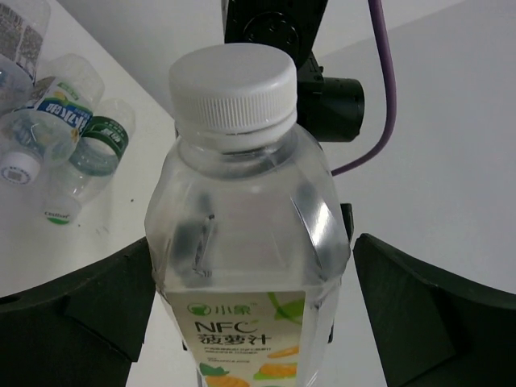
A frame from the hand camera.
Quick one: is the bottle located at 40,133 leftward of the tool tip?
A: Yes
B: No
A: Yes
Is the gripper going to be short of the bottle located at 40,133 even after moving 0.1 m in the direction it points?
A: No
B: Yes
B: Yes
